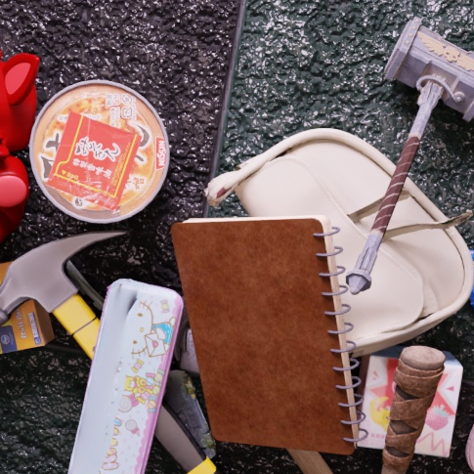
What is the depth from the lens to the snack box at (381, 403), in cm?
90.2
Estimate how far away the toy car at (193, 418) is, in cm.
93.5
